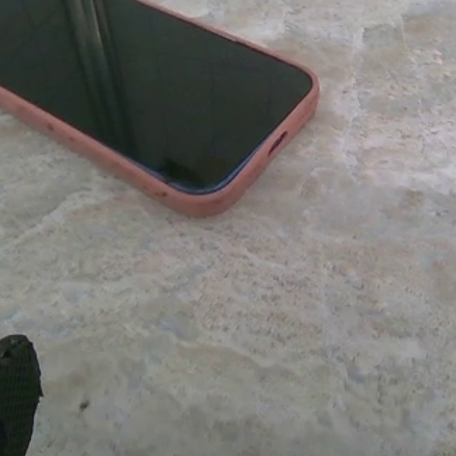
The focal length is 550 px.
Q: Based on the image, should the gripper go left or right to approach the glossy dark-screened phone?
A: left
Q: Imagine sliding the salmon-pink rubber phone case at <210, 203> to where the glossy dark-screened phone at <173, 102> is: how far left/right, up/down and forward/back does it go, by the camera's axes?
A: left: 1.6 cm, up: 3.3 cm, forward: 2.4 cm
